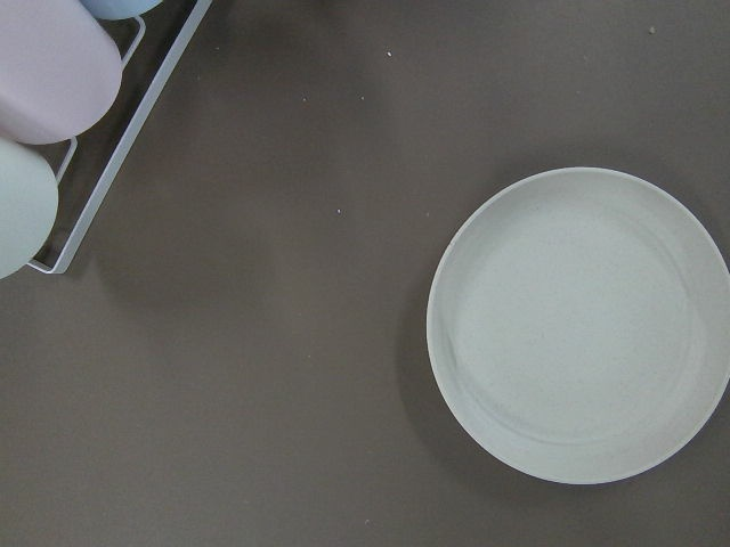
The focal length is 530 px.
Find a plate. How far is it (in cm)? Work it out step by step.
Position in the image: (578, 318)
Edge pixels: (578, 168), (578, 482)
Size in the image = 482 - 168 = 314 px
Actual size ≈ 20.7 cm
Distance = focal length × actual size / size in the image = 530 × 20.7 / 314 = 34.9 cm
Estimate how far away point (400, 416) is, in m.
0.359
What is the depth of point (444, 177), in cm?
36.2
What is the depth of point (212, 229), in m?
0.357
